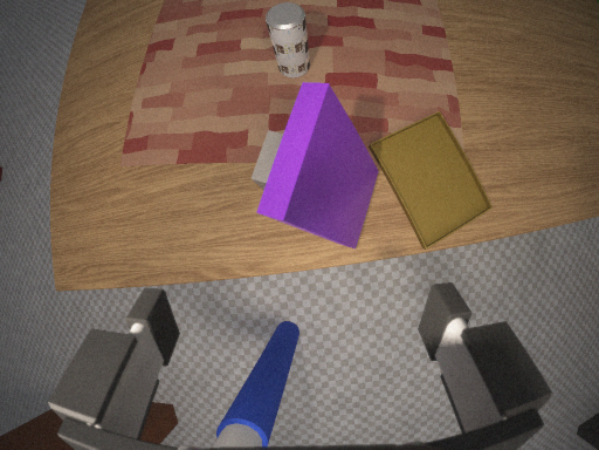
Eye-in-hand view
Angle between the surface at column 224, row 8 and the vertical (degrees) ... 90
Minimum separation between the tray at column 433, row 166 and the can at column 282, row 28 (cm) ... 16.2
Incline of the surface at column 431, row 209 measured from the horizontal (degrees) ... 0
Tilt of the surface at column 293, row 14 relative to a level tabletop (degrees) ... 1
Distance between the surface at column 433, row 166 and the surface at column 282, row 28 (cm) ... 29.7
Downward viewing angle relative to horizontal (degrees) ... 84
